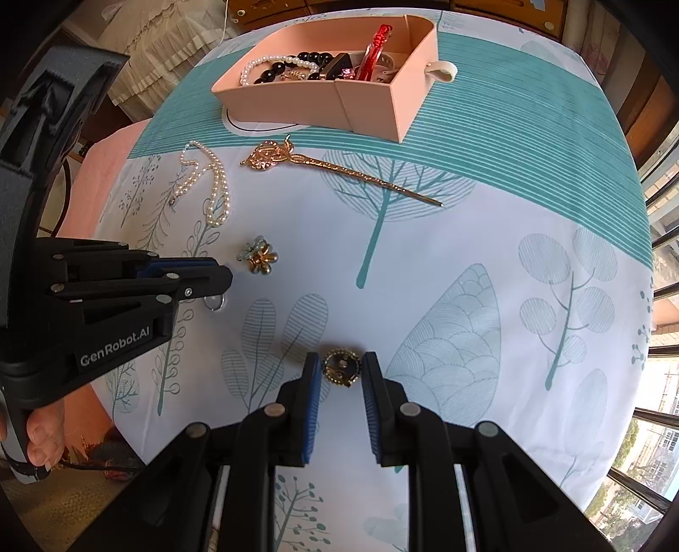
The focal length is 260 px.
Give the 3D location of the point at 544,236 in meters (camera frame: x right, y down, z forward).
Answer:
(0.118, -0.033, 0.114)

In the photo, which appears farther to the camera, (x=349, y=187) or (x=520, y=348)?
(x=349, y=187)

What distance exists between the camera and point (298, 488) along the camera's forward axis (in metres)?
0.13

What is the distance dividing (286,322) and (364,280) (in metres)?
0.05

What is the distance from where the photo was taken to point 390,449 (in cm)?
6.7

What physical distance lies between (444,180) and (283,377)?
150mm

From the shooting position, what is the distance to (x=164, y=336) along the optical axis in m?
0.09

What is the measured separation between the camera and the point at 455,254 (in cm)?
12.8

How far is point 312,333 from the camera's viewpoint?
0.14 metres

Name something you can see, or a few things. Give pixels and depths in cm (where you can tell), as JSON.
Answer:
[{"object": "round gold brooch", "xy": [340, 367], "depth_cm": 13.0}, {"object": "ring", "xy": [214, 302]}]

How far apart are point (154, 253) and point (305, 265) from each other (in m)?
0.10

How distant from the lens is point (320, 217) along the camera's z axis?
153 millimetres

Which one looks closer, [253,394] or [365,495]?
[365,495]

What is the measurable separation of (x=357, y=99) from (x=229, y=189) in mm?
119

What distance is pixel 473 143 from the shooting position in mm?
134

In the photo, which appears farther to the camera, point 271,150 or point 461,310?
point 271,150

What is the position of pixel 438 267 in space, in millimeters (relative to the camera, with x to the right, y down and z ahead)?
(51, -13, 129)

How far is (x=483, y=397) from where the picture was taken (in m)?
0.11
